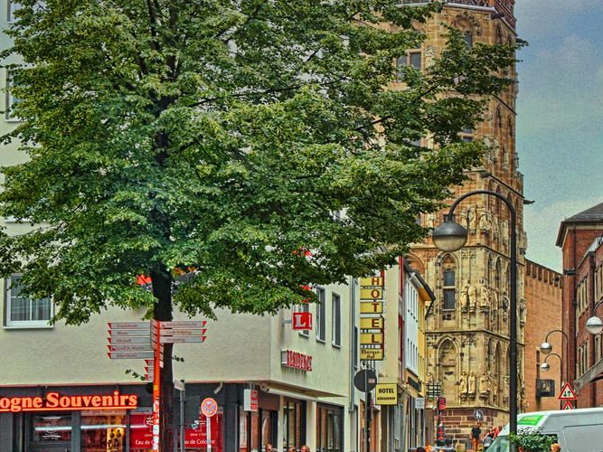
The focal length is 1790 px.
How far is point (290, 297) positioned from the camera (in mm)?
26810

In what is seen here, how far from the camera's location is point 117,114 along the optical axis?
2624 centimetres

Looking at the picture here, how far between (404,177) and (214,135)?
10.2ft

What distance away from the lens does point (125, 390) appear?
1907 inches

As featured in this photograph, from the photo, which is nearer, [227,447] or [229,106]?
[229,106]

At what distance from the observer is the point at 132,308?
2731 centimetres

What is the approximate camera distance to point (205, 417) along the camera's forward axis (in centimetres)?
4392

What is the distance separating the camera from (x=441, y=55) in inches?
1164

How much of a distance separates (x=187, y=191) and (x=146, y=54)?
6.93ft

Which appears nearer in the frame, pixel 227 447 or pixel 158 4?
pixel 158 4

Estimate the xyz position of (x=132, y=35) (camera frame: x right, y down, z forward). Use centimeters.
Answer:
(-246, -277, 2603)

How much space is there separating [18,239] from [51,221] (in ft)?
4.95

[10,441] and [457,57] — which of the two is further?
[10,441]

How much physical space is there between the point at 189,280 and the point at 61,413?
2185 centimetres

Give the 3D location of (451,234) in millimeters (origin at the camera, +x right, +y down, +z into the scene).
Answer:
(2746, 157, 32718)

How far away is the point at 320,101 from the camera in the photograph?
26823mm

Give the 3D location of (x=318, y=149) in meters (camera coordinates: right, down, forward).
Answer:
(0.25, -1.11, 26.09)

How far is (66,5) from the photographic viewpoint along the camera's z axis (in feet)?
86.5

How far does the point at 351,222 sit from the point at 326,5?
3455mm

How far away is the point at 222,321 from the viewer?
48603mm

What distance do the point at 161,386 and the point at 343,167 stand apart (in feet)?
14.5
